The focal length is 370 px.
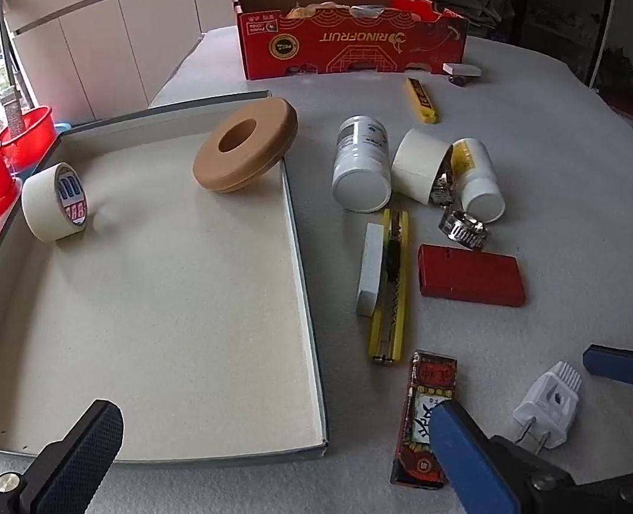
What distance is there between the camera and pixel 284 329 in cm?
18.6

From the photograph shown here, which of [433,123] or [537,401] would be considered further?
[433,123]

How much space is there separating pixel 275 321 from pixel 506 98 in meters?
0.43

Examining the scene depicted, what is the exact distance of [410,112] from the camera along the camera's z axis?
0.35 metres

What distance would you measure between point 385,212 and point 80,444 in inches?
8.47

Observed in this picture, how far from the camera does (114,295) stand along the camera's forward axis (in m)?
0.19

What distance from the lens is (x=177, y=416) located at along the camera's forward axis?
6.00 inches

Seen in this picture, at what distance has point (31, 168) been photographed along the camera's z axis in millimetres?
1093

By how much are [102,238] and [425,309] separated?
0.21m

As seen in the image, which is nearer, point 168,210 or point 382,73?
point 168,210

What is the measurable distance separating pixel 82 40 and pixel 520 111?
147.9cm

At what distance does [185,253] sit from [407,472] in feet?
0.57

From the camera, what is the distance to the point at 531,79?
47.8 centimetres

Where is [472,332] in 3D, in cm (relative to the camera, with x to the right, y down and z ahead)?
(8.9, 4.0, 19.1)

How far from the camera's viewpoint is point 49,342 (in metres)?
0.17

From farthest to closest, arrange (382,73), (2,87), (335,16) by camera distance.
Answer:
1. (2,87)
2. (382,73)
3. (335,16)

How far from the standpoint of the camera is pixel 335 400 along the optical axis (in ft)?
0.54

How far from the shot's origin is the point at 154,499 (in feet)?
0.41

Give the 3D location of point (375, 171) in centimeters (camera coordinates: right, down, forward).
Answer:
(3.7, -5.4, 22.3)

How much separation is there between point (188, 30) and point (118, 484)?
136.6 centimetres

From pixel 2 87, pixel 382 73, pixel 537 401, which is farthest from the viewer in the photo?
pixel 2 87

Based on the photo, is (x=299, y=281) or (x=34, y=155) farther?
(x=34, y=155)

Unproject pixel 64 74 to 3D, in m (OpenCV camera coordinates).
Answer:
(-1.020, -0.819, 1.141)
